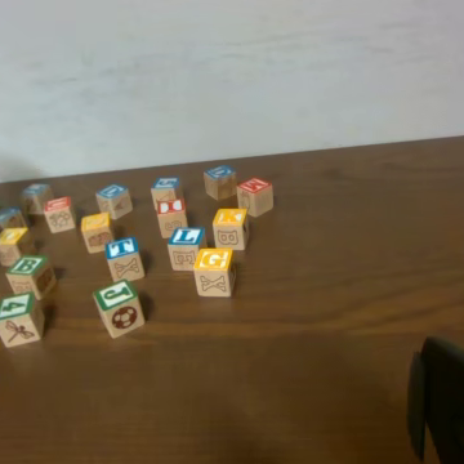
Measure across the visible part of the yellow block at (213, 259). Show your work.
Physical size ≈ 3.0 cm
Opposite edges: (196, 259), (231, 259)
Size in the image = 231 - 196 = 35 px
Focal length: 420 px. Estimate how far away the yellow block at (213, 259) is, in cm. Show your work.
Distance = focal length × physical size / size in the image = 420 × 3.0 / 35 = 36.0 cm
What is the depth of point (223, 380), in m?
0.29
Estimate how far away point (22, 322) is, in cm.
33.4
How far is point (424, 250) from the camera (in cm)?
37.3
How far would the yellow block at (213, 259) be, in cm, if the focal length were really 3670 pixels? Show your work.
Distance = focal length × physical size / size in the image = 3670 × 3.0 / 35 = 314.6 cm
